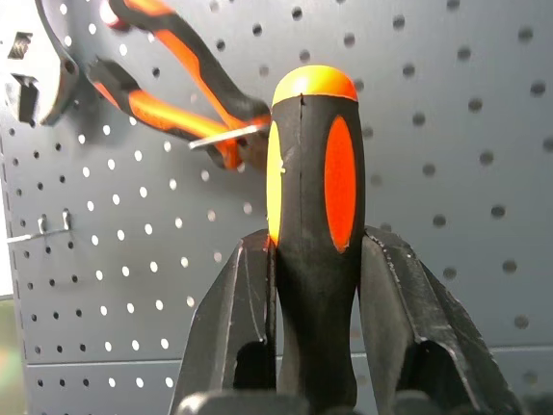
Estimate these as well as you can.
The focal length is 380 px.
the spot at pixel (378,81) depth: 18.9 cm
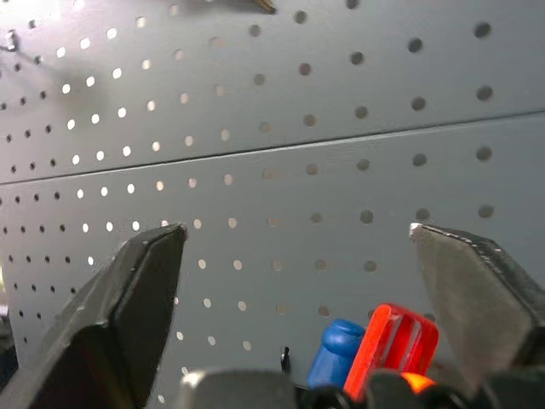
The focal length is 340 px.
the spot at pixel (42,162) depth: 26.9 cm
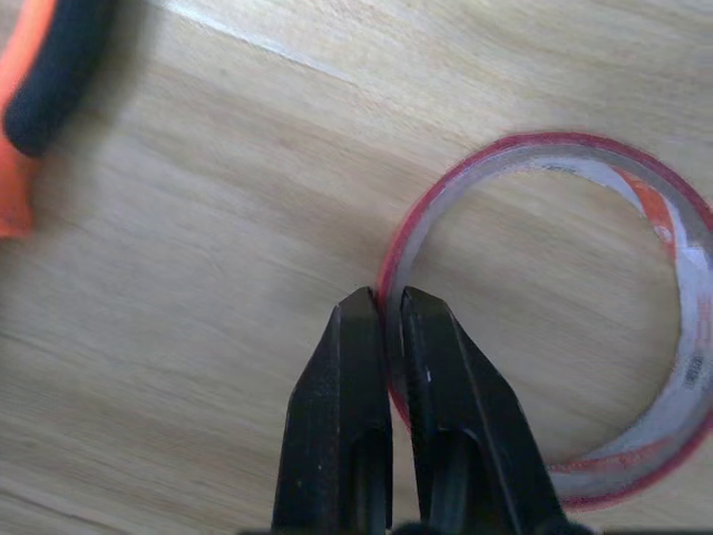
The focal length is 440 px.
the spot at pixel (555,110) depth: 10.6 cm
